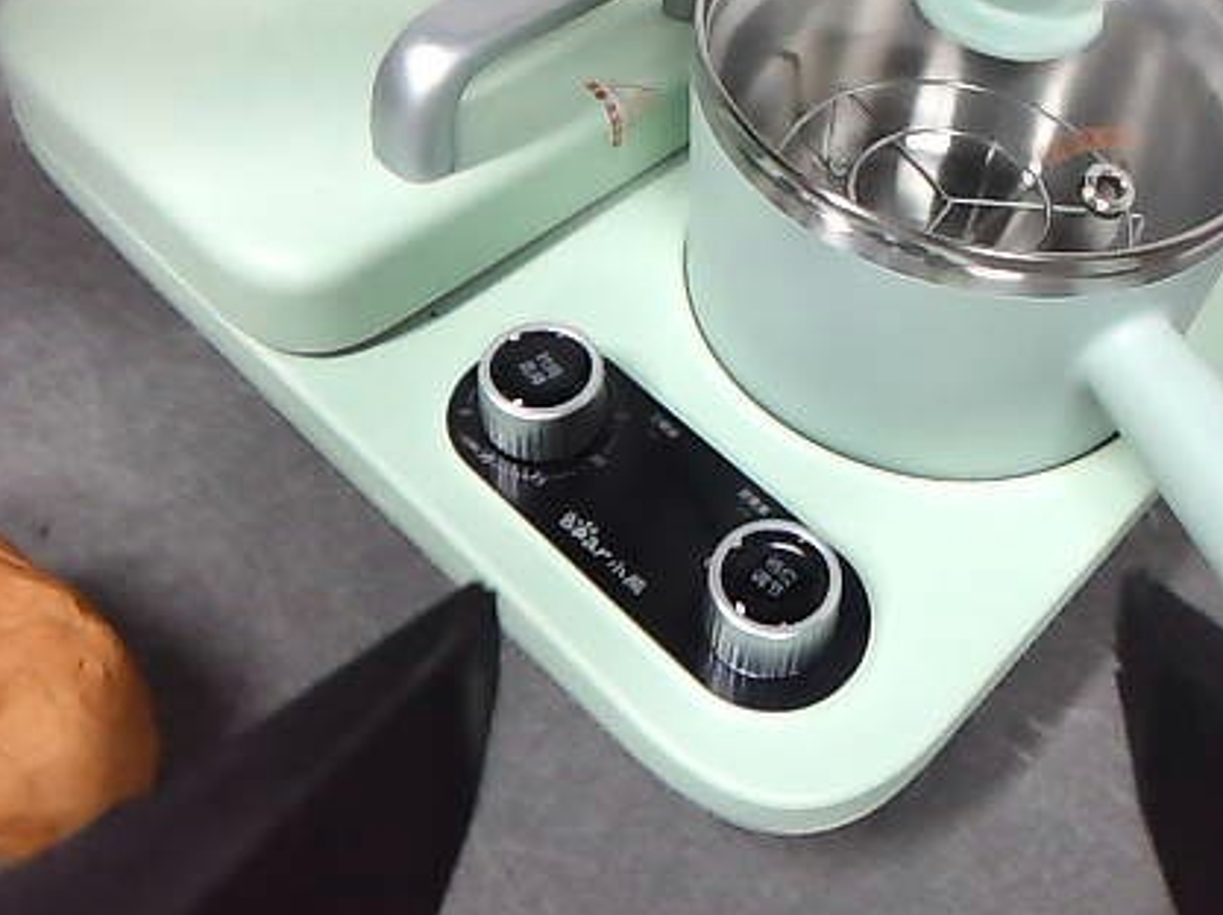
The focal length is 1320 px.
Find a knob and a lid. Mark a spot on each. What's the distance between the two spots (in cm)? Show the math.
Knob: at (772, 576), depth ~ 31.8 cm
Lid: at (1048, 107), depth ~ 39.0 cm
Offset in the image plane ~ 14.7 cm
Depth offset = 39.0 - 31.8 = 7.2 cm
Straight-line distance = sqrt(offset in the image plane**2 + depth offset**2) = sqrt(14.7**2 + 7.2**2) = 16.4 cm
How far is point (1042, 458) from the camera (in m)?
0.361
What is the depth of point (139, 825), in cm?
8.1
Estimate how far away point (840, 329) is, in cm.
32.8
